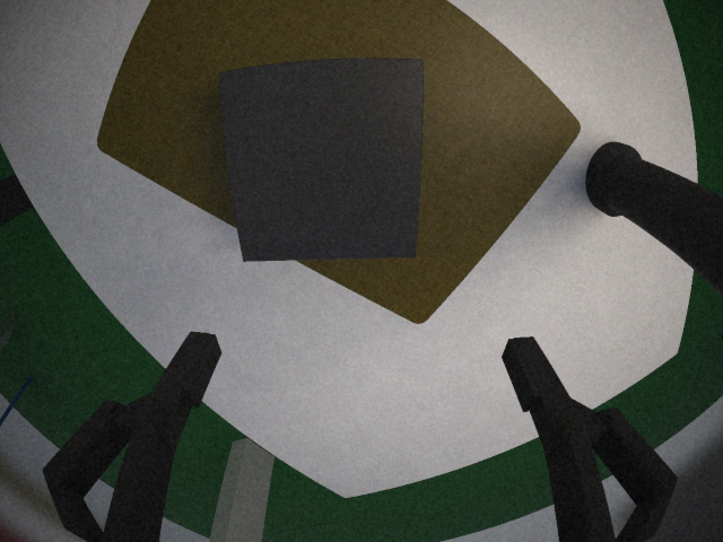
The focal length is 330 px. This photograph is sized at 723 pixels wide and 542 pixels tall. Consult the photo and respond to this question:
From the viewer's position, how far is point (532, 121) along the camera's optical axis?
0.277m

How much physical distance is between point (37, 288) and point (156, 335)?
5.306 ft

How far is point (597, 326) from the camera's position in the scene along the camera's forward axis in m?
0.419

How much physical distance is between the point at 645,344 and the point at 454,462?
46.6 cm

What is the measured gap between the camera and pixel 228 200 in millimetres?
317

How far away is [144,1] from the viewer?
0.659 ft

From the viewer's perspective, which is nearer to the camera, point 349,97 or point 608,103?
point 349,97

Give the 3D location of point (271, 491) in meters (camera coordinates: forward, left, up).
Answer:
(2.089, 0.709, -1.728)

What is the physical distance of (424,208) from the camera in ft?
1.069

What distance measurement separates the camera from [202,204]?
0.318 metres

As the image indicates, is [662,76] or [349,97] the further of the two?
[662,76]

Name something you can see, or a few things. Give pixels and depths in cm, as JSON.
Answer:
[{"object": "box", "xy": [324, 157], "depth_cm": 21.9}]

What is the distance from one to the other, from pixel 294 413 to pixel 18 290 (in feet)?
6.597

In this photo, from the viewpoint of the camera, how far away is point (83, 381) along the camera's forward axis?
4.901 ft

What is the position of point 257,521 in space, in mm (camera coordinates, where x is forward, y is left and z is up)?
(1334, 567, -1343)

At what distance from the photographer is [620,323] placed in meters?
0.419

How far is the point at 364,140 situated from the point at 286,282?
20.6 centimetres

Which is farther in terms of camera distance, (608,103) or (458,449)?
(458,449)
